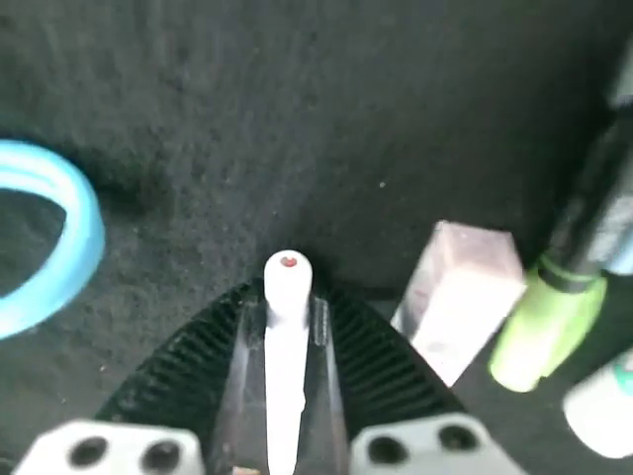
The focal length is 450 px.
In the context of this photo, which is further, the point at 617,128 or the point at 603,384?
the point at 603,384

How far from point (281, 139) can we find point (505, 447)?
149mm

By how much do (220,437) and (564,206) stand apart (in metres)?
0.082

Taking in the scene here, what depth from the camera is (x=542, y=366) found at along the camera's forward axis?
11.4cm

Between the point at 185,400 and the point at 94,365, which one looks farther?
the point at 94,365

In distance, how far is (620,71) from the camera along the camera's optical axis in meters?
0.074

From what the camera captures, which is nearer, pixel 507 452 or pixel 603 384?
pixel 603 384

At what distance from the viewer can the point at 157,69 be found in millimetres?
86

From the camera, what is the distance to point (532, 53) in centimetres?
7.5

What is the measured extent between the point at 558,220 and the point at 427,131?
0.035 metres

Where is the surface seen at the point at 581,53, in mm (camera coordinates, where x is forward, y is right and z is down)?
(73, 44, -29)

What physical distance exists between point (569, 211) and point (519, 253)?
1.7cm

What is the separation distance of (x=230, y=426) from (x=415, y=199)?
6.1 centimetres

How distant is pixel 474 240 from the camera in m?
0.097

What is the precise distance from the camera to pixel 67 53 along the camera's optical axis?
87mm

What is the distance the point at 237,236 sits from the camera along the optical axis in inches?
4.41

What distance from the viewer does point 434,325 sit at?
4.08 inches

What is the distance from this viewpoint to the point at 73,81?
9.0 cm

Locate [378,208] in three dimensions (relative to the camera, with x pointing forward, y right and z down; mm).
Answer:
(100, 15, -5)

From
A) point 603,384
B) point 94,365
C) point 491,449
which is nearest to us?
point 491,449

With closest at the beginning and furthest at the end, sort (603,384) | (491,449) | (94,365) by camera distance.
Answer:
(491,449)
(603,384)
(94,365)

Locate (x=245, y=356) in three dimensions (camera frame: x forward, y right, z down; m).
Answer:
(0.108, -0.016, 0.030)

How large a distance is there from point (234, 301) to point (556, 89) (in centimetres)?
8.2
